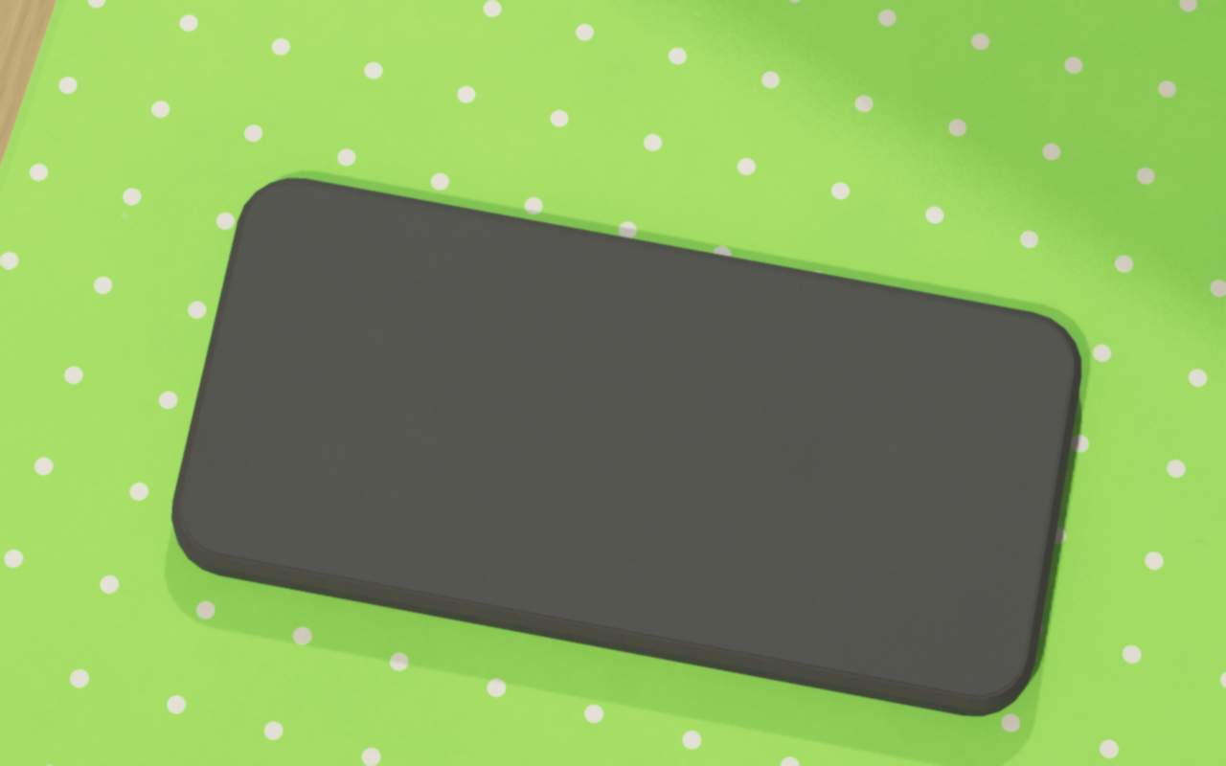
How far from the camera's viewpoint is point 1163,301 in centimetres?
71.2

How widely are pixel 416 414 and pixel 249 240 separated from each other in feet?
0.136

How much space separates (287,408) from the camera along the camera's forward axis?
2.282 ft

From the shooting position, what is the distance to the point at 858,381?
69.8cm

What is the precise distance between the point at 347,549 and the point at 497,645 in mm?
30

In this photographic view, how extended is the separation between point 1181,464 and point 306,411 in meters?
0.146

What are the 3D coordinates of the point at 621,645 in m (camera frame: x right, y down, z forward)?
(0.001, 0.043, 0.687)

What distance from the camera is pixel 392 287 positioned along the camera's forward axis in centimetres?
70.2

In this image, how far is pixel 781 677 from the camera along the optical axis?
2.253 ft

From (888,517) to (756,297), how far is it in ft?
0.144

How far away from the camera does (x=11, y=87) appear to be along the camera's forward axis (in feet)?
5.089

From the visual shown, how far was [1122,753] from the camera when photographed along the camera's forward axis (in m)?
0.688

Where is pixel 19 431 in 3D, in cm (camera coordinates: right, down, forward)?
(-9.9, 0.8, 70.2)

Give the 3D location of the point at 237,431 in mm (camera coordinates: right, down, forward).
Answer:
(-62, 8, 694)

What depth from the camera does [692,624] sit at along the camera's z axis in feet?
2.248

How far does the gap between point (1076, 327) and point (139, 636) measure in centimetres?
16.5

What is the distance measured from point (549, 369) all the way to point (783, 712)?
6.9cm

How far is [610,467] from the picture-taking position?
693mm
